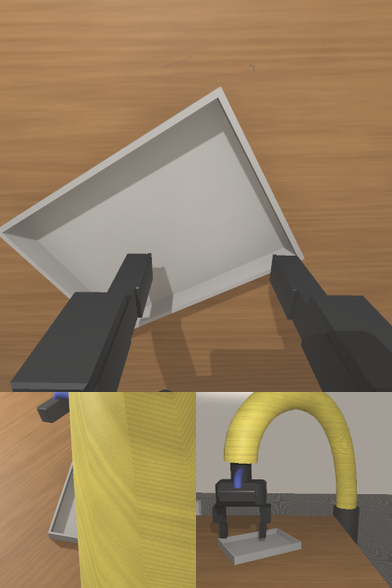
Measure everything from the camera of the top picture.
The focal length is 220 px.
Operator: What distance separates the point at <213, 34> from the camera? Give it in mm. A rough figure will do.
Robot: Around 106 mm.
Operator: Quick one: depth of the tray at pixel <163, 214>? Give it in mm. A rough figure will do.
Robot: Around 142 mm.
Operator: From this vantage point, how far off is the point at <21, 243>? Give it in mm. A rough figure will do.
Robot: Around 140 mm.
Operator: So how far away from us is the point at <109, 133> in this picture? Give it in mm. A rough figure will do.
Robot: Around 124 mm.
